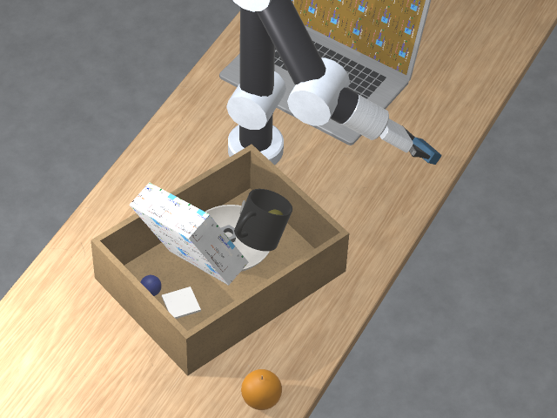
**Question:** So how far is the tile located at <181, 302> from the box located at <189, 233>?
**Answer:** 0.7 feet

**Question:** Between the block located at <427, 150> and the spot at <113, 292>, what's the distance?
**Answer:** 2.2 feet

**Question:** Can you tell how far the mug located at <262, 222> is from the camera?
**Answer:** 10.2 feet

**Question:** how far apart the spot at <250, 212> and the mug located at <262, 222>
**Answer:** 0.1 feet

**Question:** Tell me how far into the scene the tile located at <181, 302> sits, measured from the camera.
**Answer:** 10.3 feet

